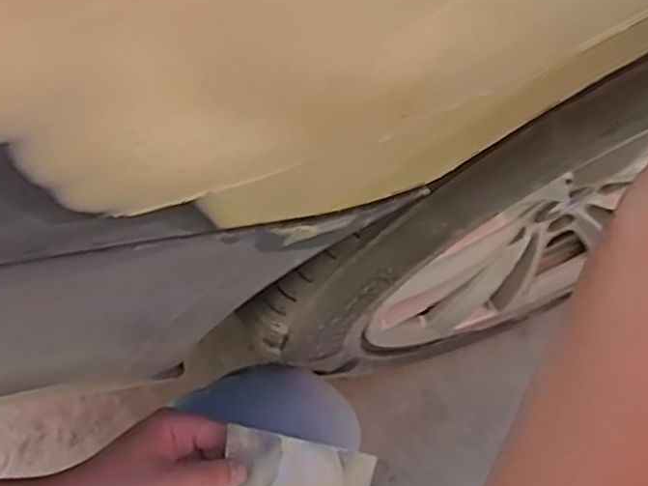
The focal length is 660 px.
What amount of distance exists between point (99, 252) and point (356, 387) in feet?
2.275

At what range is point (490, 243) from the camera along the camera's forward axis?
0.607 meters

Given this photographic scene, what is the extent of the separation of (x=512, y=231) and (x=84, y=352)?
39.8 cm

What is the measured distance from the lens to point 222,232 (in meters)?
0.281

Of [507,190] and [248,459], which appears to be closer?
[507,190]

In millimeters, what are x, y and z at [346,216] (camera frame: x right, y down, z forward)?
(10, -11, 289)

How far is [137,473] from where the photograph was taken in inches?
16.95

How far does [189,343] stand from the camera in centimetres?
42.8

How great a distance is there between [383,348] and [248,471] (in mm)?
279

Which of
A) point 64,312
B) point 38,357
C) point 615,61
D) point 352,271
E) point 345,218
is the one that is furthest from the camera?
point 352,271

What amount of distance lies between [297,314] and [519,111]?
0.921 feet

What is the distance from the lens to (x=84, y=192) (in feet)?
0.781

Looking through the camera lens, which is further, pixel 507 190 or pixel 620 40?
pixel 507 190

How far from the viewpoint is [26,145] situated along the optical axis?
211 mm

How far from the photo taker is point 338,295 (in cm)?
47.1

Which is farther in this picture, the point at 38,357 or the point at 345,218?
the point at 38,357

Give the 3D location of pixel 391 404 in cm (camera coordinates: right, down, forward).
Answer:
(9.5, 22.6, 91.7)

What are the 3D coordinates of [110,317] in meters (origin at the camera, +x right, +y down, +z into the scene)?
(-0.114, 0.040, 0.352)

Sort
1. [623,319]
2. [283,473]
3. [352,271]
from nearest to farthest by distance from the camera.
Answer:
1. [623,319]
2. [352,271]
3. [283,473]

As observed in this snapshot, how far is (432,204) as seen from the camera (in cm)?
39.4

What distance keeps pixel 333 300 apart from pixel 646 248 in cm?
27.9

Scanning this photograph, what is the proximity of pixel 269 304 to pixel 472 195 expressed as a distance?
0.179 meters

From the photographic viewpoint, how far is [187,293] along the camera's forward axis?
1.114ft
